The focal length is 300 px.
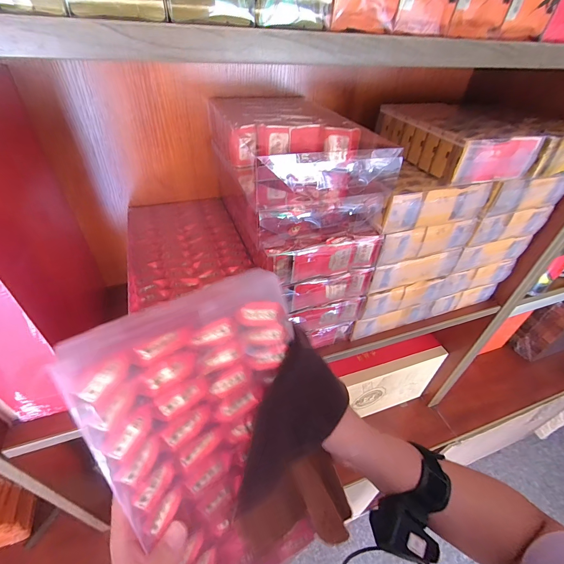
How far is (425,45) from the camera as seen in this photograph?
0.806ft

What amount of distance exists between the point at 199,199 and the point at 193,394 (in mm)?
424

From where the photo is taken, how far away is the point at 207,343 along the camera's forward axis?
234 mm

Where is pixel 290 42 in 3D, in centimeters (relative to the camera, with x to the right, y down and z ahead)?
(0.6, -16.6, 20.9)

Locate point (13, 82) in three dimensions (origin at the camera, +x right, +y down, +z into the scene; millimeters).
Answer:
(-345, -257, 387)

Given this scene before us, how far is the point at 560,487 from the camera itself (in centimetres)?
151.3

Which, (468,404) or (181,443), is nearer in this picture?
(181,443)

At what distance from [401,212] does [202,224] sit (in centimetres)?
31.1

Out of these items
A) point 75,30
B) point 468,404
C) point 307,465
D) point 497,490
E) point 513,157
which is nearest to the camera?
point 75,30

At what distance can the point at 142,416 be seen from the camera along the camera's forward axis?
0.21m

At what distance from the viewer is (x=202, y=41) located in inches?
7.61

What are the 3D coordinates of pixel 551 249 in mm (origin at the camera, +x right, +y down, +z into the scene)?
(511, -62, 570)

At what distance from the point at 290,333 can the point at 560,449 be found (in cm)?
218.0

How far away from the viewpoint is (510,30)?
0.28 meters

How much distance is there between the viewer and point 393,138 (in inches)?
18.95

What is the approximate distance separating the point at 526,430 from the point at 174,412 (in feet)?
4.97

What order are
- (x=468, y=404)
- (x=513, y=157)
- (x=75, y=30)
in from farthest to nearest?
1. (x=468, y=404)
2. (x=513, y=157)
3. (x=75, y=30)

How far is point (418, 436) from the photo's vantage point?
88.8 centimetres

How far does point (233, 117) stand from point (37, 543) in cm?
94.7

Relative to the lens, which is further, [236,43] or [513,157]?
[513,157]

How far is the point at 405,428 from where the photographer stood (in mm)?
889

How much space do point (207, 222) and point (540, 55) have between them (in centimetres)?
45.2

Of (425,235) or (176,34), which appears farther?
(425,235)
